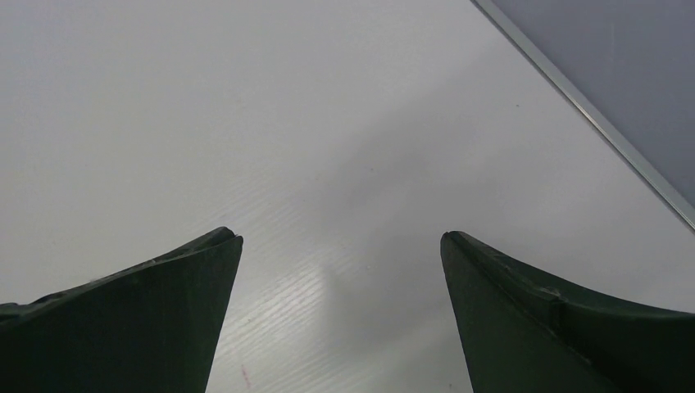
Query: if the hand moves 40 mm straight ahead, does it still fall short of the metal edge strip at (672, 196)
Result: Yes
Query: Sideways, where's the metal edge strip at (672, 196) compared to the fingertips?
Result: About 228 mm right, I think.
